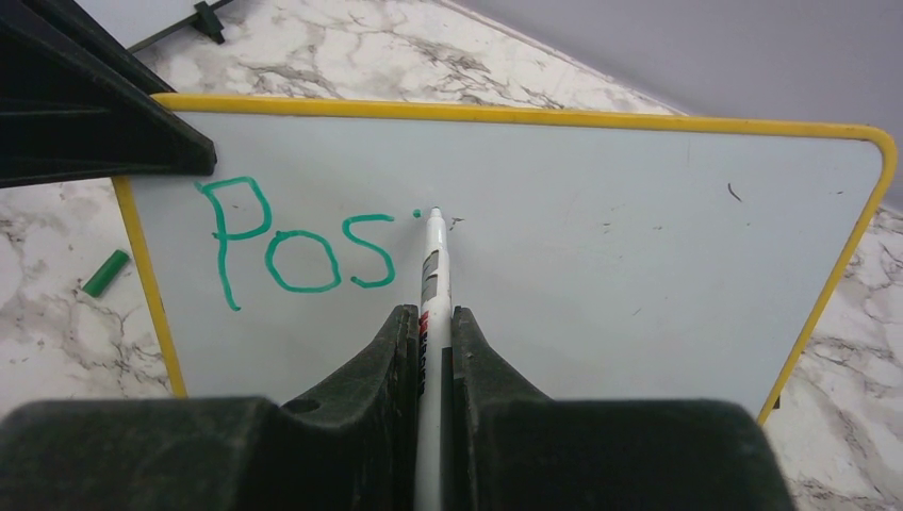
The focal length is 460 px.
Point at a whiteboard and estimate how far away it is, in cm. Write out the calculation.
Pixel: (653, 242)
Edge pixels: (133, 245), (842, 270)
Span in the image = √((842 - 133)² + (270 - 245)²) = 709 px
True span ≈ 35.1 cm
Depth = focal length · true span / span in the image = 460 · 35.1 / 709 = 22.8 cm
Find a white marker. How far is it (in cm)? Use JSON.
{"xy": [437, 287], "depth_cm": 15.0}
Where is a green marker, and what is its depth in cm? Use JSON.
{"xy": [108, 270], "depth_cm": 37.2}
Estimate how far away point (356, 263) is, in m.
0.21
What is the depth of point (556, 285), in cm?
23.2
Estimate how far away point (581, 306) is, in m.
0.24
